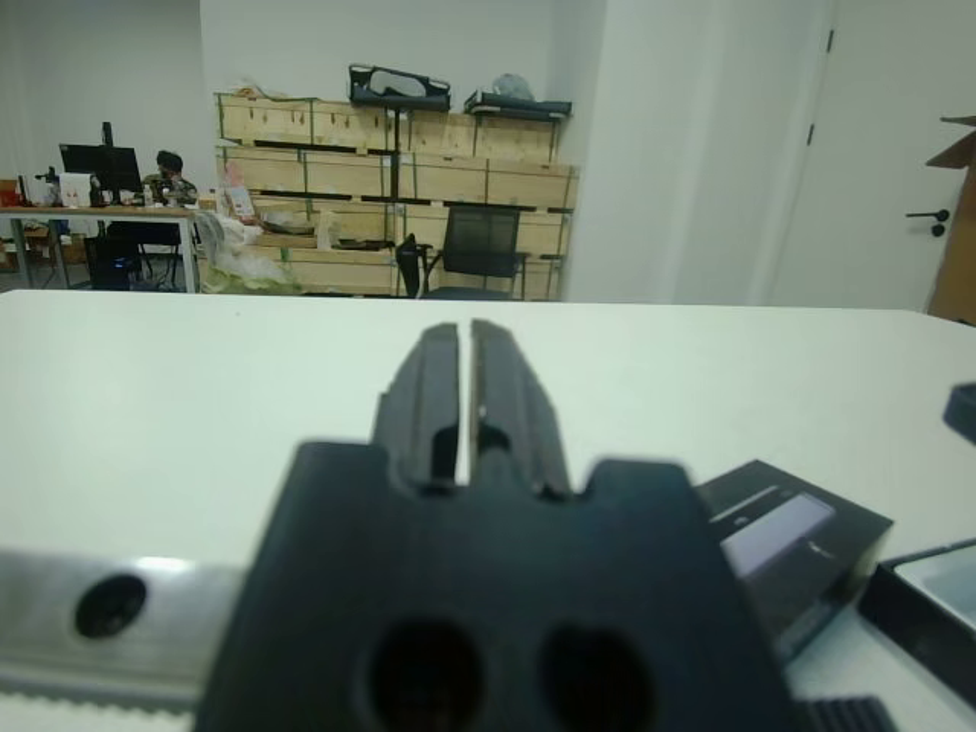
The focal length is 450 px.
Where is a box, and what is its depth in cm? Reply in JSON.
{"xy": [801, 545], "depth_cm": 15.2}
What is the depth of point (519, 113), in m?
2.650
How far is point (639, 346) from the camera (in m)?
0.469
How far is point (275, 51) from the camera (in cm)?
271.3
